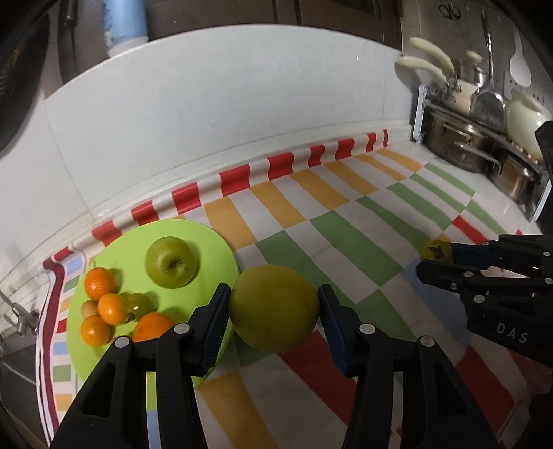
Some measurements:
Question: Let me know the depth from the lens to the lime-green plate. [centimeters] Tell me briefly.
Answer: 21.4cm from the camera.

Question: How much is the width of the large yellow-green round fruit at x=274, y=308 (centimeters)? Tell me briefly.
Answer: Around 4.5cm, I'd say.

